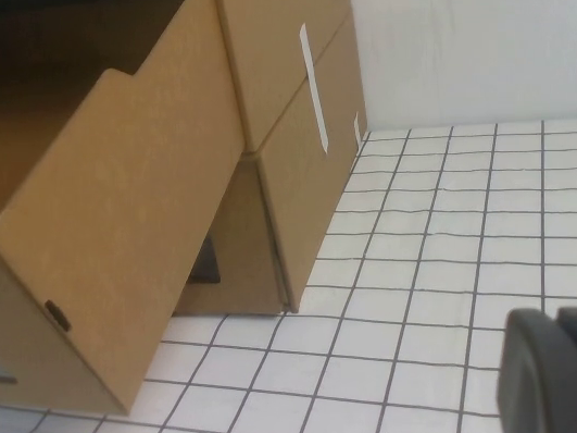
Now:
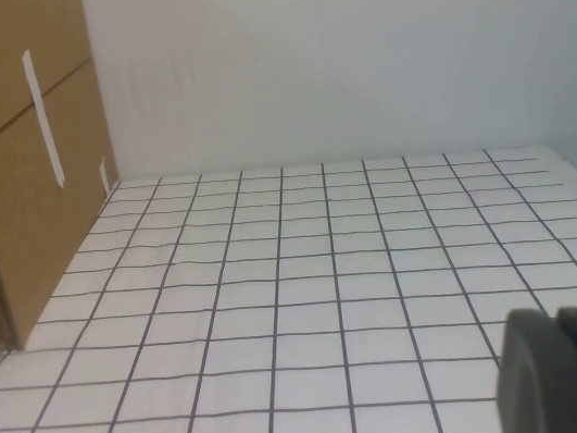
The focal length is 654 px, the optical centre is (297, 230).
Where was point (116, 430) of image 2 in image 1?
[388, 412]
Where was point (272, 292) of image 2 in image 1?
[537, 278]
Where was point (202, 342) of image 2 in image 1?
[465, 328]
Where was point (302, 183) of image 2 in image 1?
[567, 143]
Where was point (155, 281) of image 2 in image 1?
[413, 252]
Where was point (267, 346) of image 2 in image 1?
hidden
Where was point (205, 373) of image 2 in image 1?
[471, 365]
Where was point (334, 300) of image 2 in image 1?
out of view
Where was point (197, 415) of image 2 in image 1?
[465, 411]
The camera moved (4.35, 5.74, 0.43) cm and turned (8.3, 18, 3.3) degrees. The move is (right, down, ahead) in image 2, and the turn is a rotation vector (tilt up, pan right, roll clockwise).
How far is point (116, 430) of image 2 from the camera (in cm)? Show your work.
In image 1: (388, 412)
Lens distortion: small
With the camera's turn undone = (388, 412) rotated by (-8.3, -18, -3.3) degrees = (194, 521)
Shift in y = 521 - 430 = 91 px
Pixels from centre = 521 - 230 = 291 px
Depth = (focal length * move down - pixels from centre * move ahead) / shift = (654 * 5.74 - 291 * 0.43) / 91 = (3753.96 - 125.13) / 91 = 3628.83 / 91 = 39.9 cm
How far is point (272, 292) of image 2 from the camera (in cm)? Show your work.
In image 1: (537, 278)
Lens distortion: small
With the camera's turn undone = (537, 278) rotated by (-8.3, -18, -3.3) degrees = (329, 362)
Shift in y = 362 - 292 = 70 px
Pixels from centre = 362 - 230 = 132 px
Depth = (focal length * move down - pixels from centre * move ahead) / shift = (654 * 5.74 - 132 * 0.43) / 70 = (3753.96 - 56.76) / 70 = 3697.2 / 70 = 52.8 cm
